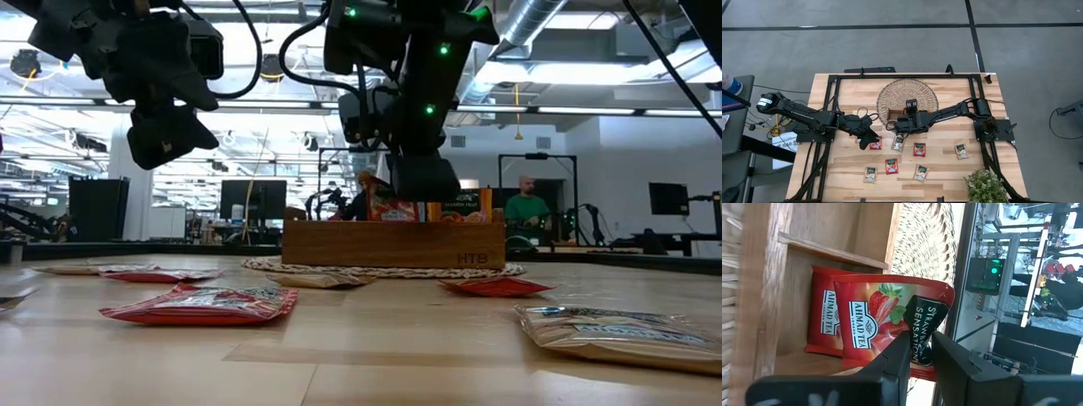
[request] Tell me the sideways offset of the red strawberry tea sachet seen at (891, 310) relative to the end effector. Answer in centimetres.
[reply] left 1.7 cm
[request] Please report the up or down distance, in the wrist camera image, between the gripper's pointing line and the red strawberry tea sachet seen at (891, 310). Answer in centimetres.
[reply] up 1.7 cm
